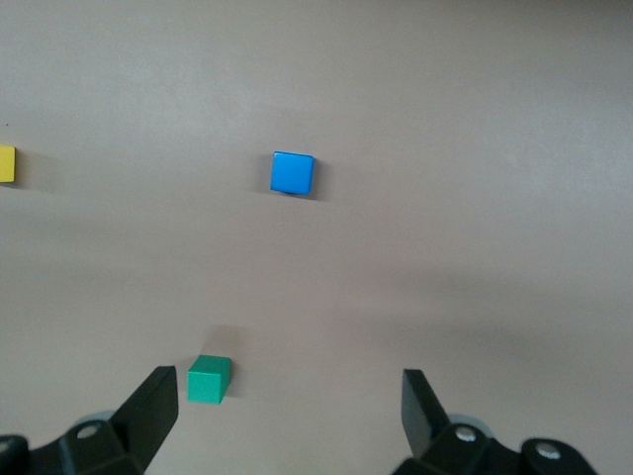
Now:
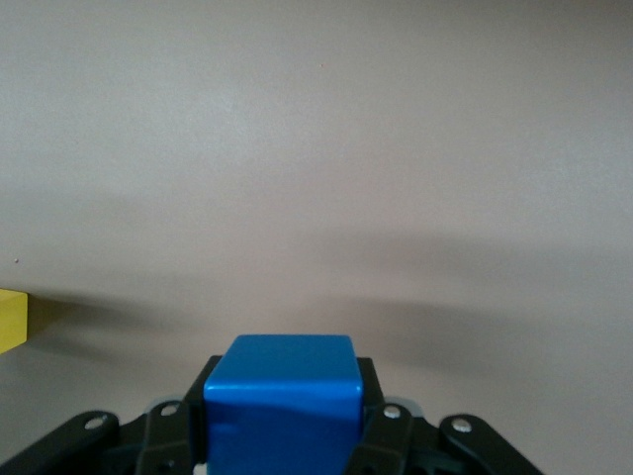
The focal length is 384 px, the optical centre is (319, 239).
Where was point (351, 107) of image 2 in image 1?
[222, 27]
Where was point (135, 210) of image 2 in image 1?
[87, 92]
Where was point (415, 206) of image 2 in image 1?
[263, 91]
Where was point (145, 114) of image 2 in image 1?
[93, 27]
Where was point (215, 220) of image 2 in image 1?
[139, 99]
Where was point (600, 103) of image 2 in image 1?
[371, 28]
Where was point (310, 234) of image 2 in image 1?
[198, 109]
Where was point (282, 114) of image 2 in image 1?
[180, 30]
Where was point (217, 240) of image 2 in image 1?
[140, 113]
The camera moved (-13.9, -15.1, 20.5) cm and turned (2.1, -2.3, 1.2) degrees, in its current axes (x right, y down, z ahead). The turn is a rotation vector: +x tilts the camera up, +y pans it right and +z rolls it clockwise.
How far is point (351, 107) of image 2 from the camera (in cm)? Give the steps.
Match in image 1: (222, 27)
Lens distortion: small
Corrected for the turn = (222, 27) rotated by (-2.1, 2.3, -1.2) degrees = (236, 49)
Disparity in x = 236 - 351 = -115 px
Pixels from centre = 236 - 319 = -83 px
Depth = (focal length * move right - pixels from centre * move ahead) / disparity = (384 * (-13.9) - (-83) * 20.5) / (-115) = (-5337.6 - (-1701.5)) / (-115) = -3636.1 / (-115) = 31.6 cm
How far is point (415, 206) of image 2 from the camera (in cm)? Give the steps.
Match in image 1: (263, 91)
Lens distortion: small
Corrected for the turn = (263, 91) rotated by (-2.1, 2.3, -1.2) degrees = (276, 109)
Disparity in x = 276 - 415 = -139 px
Pixels from centre = 276 - 319 = -43 px
Depth = (focal length * move right - pixels from centre * move ahead) / disparity = (384 * (-13.9) - (-43) * 20.5) / (-139) = (-5337.6 - (-881.5)) / (-139) = -4456.1 / (-139) = 32.1 cm
